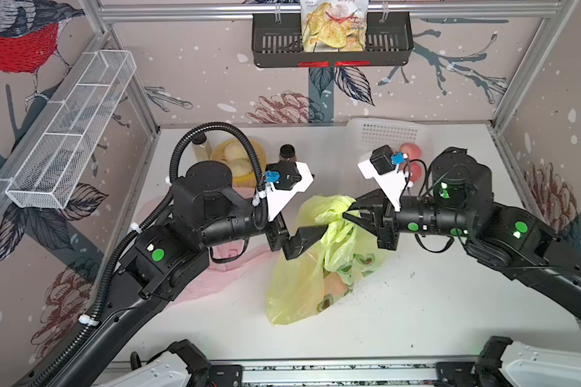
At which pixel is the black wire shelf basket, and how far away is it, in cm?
(277, 40), 95.8 cm
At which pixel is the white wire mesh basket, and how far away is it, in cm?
(71, 127), 80.1 cm
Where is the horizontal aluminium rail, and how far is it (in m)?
(466, 7), 0.964 m
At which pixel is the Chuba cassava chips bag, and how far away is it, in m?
(334, 14), 0.871 m
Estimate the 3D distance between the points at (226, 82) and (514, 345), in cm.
99.7
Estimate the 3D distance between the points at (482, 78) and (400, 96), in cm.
26.4
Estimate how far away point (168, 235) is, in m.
0.464
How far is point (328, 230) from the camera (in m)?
0.501
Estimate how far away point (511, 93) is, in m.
1.165
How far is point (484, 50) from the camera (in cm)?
109.6
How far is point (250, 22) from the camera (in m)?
0.908
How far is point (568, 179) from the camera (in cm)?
97.1
